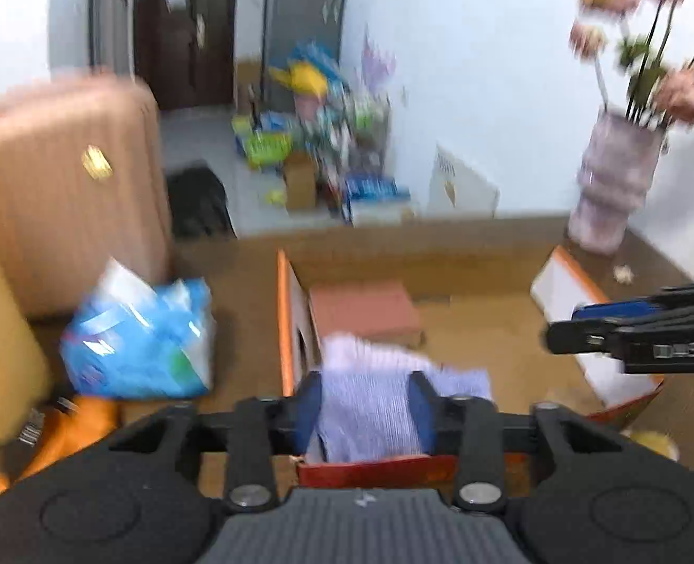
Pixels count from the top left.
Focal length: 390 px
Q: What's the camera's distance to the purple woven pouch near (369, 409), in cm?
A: 27.5
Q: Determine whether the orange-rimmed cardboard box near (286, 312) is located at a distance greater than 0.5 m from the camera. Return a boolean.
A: false
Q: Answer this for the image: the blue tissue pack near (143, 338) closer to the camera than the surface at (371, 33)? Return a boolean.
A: true
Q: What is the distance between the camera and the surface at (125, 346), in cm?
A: 29.4
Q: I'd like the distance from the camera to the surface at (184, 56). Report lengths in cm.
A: 366.7
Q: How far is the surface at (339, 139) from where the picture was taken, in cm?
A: 203.5
